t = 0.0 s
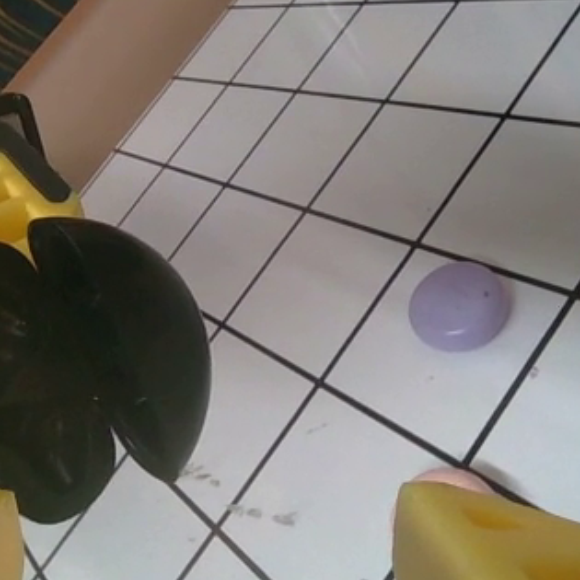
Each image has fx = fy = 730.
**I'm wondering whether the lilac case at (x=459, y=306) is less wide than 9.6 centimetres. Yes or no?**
Yes

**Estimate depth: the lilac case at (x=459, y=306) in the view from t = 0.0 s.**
About 36.4 centimetres

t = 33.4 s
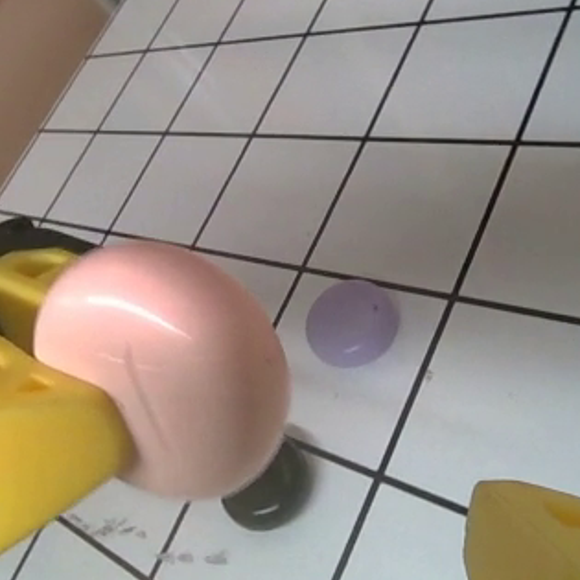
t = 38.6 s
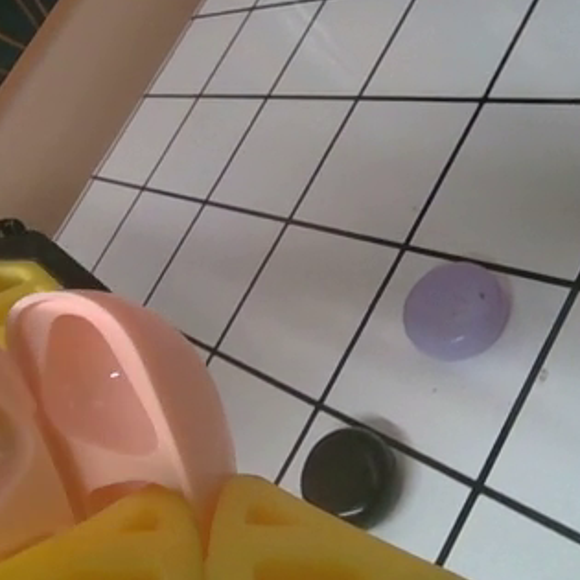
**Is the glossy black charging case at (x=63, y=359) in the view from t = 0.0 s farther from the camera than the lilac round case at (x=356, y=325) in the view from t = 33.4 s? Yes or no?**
No

